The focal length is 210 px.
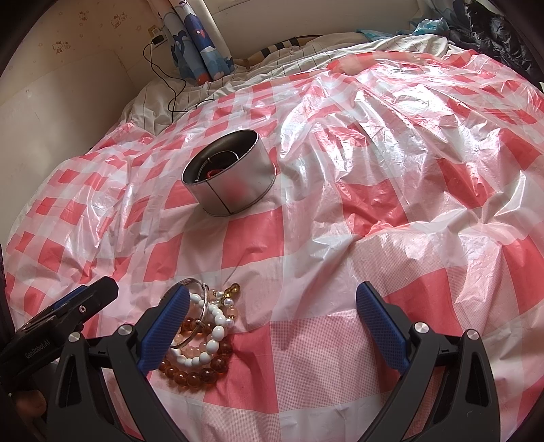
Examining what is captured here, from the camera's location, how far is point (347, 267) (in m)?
0.13

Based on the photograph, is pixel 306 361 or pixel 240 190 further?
pixel 240 190

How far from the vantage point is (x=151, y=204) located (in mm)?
289

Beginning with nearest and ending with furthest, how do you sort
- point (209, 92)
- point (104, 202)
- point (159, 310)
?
point (159, 310)
point (104, 202)
point (209, 92)

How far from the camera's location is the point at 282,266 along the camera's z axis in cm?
14.9

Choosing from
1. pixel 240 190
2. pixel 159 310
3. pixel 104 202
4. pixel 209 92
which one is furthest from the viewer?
pixel 209 92

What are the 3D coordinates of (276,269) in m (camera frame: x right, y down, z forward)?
(0.002, 0.030, 0.149)

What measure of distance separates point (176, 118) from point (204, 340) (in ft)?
2.67

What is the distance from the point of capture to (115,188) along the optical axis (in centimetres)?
38.7

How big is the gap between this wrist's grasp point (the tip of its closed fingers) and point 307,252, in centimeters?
3.1

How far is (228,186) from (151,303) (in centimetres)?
14.1

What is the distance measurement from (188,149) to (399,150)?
373 millimetres

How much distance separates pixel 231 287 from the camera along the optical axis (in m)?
0.15

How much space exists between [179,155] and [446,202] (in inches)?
16.95

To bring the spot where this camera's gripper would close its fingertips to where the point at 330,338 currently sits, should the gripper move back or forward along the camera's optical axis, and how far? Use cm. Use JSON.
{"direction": "back", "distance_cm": 2.8}

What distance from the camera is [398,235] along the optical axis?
124 millimetres

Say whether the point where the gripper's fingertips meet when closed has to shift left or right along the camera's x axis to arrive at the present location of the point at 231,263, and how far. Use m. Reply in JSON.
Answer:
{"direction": "left", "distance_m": 0.037}

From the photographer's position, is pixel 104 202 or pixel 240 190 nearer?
pixel 240 190

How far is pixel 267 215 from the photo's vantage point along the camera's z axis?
0.628ft

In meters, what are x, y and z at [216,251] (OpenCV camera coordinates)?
(-0.052, 0.021, 0.185)

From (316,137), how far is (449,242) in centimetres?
18.9

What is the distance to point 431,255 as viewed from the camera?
0.10 metres

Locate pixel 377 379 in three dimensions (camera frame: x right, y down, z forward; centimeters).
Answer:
(5.2, 7.6, 7.5)

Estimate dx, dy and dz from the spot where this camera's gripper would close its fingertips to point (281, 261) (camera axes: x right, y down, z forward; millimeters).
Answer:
(5, -12, 23)

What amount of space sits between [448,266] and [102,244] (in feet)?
1.48

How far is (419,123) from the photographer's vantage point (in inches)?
7.09
